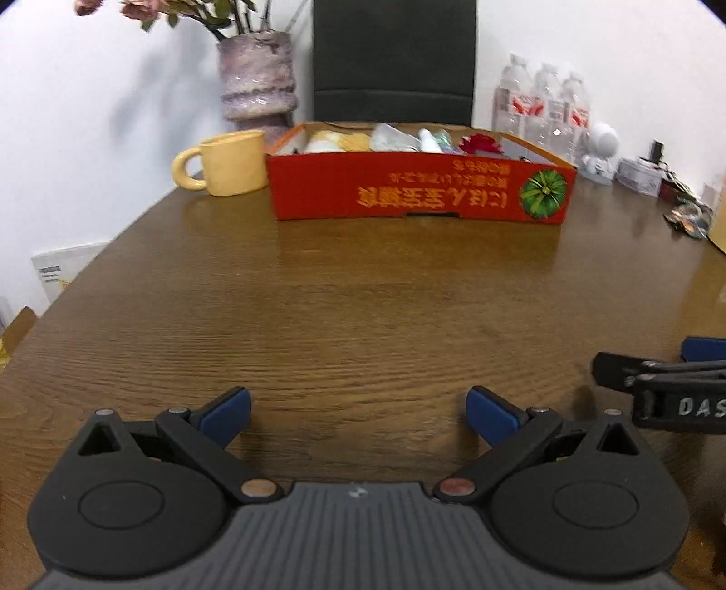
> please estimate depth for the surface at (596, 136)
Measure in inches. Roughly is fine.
It's roughly 20 inches from the lens.
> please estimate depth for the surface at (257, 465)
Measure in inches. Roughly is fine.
It's roughly 5 inches from the lens.
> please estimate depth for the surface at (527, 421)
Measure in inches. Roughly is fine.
It's roughly 4 inches from the lens.
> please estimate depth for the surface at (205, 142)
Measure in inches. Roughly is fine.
It's roughly 16 inches from the lens.
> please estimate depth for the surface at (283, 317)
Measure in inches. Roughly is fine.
It's roughly 8 inches from the lens.
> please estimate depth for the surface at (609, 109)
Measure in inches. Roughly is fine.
It's roughly 20 inches from the lens.
